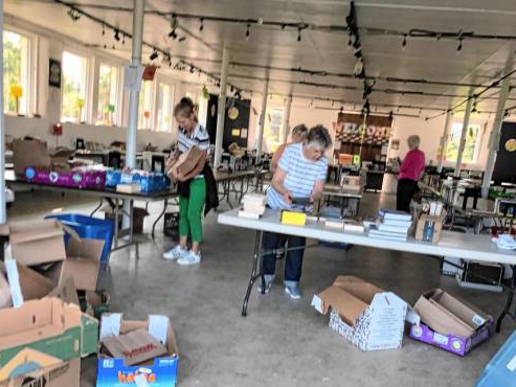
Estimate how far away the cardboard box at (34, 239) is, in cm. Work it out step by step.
Edges: (9, 242), (64, 243)
Real span ≈ 30.6 cm
Span in pixels = √((64 − 9)² + (243 − 242)²) = 55 px
Focal length ≈ 480 px
Depth = focal length × real span / span in pixels = 480 × 30.6 / 55 = 267.1 cm
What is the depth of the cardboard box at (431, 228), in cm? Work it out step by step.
Edges: (415, 228), (442, 228)
Real span ≈ 18.2 cm
Span in pixels = 442 − 415 = 27 px
Depth = focal length × real span / span in pixels = 480 × 18.2 / 27 = 323.6 cm
